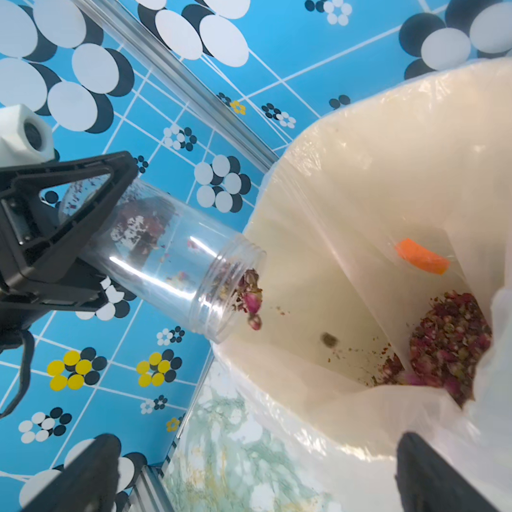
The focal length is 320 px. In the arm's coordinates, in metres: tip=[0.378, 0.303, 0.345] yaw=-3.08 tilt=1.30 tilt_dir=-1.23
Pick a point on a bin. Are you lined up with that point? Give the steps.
Bin: at (369, 150)
Spot straight below the gripper: (379, 491)
Error right in the image: about 0.045 m, ignoring height (the point only appears left of the landing spot because of the viewpoint)
Error up in the image: about 0.220 m
Image right, in the arm's axes = (cos(yaw), sin(yaw)) = (cos(-3.08), sin(-3.08)) = (-0.998, -0.062)
Image up, in the arm's axes = (-sin(yaw), cos(yaw)) = (0.062, -0.998)
Move = error right * image right + error up * image up = 0.045 * (-0.998, -0.062) + 0.220 * (0.062, -0.998) = (-0.031, -0.222) m
New position = tip + move = (0.378, 0.303) + (-0.031, -0.222) = (0.347, 0.081) m
Distance to move = sqrt((-0.031)^2 + (-0.222)^2) = 0.224 m
Lined up (within 0.02 m)? 0.224 >= 0.02, so no
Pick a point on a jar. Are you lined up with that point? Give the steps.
Jar: at (168, 264)
Spot straight below the gripper: (379, 491)
Error right in the image: about -0.062 m
Error up in the image: about 0.103 m
Image right, in the arm's axes = (cos(yaw), sin(yaw)) = (cos(-3.08), sin(-3.08)) = (-0.998, -0.062)
Image up, in the arm's axes = (-sin(yaw), cos(yaw)) = (0.062, -0.998)
Move = error right * image right + error up * image up = -0.062 * (-0.998, -0.062) + 0.103 * (0.062, -0.998) = (0.068, -0.099) m
New position = tip + move = (0.378, 0.303) + (0.068, -0.099) = (0.446, 0.204) m
Distance to move = sqrt(0.068^2 + (-0.099)^2) = 0.120 m
Lined up (within 0.02 m)? 0.120 >= 0.02, so no
